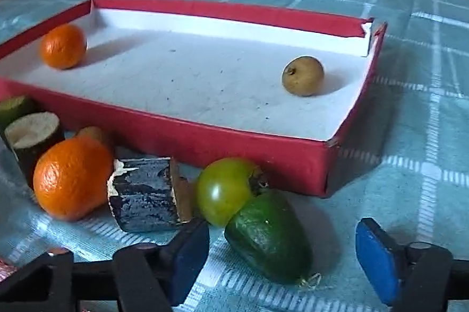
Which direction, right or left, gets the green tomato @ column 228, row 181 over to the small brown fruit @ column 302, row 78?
right
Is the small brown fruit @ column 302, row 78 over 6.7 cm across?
nope
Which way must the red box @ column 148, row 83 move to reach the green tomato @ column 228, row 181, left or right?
right
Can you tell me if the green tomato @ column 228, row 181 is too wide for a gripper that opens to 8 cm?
nope
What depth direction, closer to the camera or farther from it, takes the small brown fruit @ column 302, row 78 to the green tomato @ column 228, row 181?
closer
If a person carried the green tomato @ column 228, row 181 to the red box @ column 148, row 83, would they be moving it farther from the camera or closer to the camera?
farther
